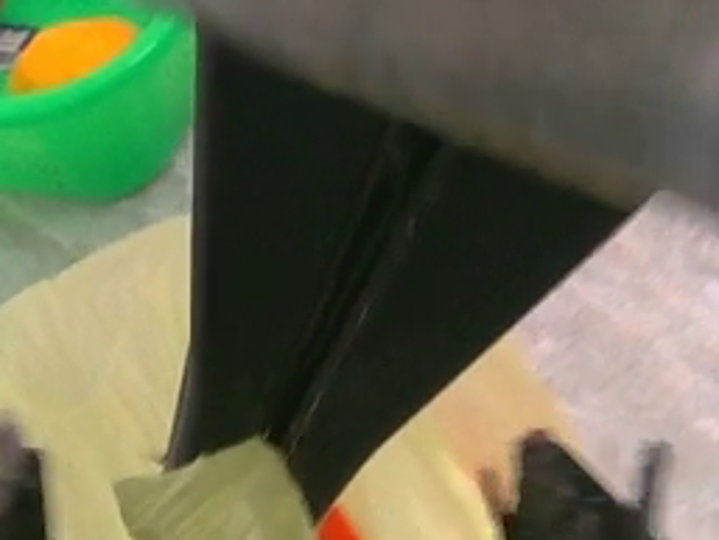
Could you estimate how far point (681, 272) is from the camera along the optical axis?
437 mm

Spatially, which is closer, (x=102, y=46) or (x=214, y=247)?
(x=214, y=247)

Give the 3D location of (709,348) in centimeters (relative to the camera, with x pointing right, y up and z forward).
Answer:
(12.6, -2.7, 41.6)

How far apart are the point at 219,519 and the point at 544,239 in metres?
0.046

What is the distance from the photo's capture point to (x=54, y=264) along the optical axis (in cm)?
49.7

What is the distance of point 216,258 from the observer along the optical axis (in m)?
0.099

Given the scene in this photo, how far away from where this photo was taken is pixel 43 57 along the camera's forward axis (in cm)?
48.3

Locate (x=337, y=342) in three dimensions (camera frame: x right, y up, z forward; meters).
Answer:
(-0.002, -0.007, 0.107)

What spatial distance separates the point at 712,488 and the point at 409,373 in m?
0.303

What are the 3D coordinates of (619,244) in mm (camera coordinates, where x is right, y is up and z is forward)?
(103, 11, 450)

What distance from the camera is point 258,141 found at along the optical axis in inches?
3.63

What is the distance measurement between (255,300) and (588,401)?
12.78 inches

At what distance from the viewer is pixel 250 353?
4.20 inches

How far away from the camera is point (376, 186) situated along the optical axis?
3.84 inches

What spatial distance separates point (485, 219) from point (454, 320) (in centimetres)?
1.2

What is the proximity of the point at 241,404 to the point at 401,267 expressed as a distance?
0.023 metres

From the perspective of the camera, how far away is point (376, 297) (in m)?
0.103

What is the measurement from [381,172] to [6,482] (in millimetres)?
40

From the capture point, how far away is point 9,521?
81 millimetres
